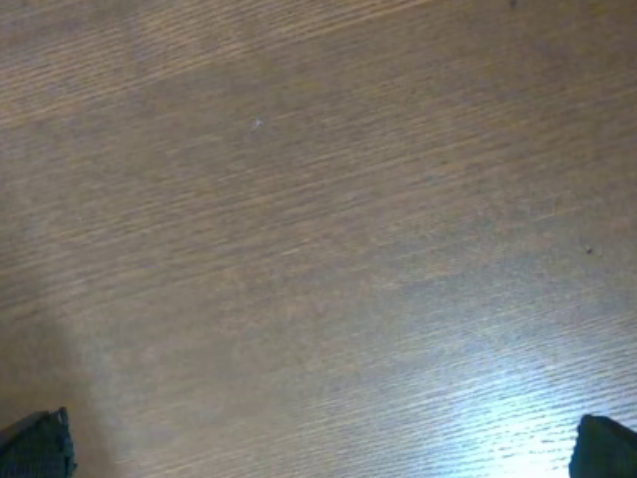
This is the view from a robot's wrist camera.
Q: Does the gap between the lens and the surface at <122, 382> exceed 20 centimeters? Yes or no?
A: yes
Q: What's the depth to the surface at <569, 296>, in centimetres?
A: 28.8 centimeters
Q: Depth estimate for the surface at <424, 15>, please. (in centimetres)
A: 27.6 centimeters
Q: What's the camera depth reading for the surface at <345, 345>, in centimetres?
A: 29.0 centimeters
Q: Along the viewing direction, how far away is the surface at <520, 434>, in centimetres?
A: 29.4 centimeters
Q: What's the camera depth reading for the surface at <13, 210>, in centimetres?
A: 28.5 centimeters
